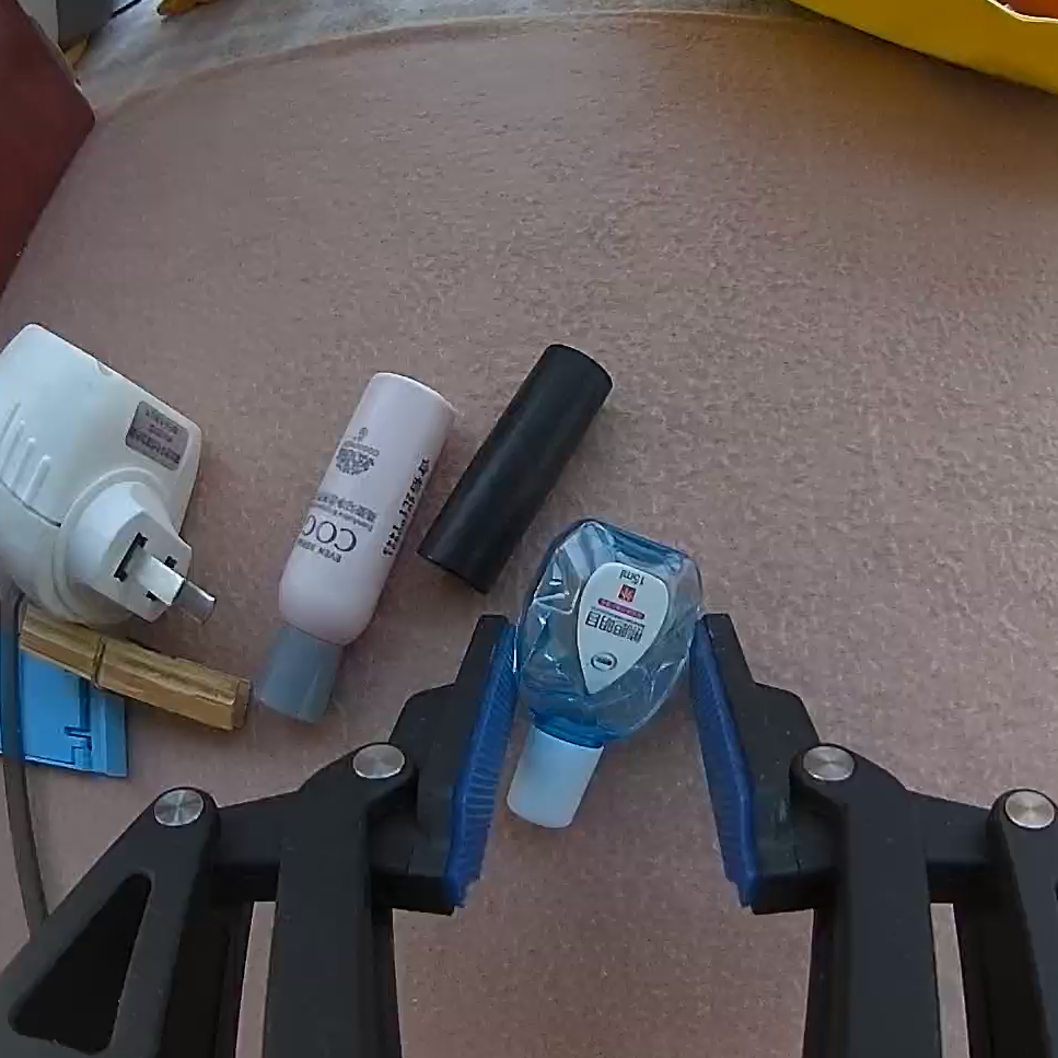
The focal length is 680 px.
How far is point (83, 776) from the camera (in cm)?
12.0
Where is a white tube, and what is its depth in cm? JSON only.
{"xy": [376, 477], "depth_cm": 12.6}
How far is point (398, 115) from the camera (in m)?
0.19
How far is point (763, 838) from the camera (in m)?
0.07
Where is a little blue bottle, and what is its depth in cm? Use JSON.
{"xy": [607, 620], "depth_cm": 10.9}
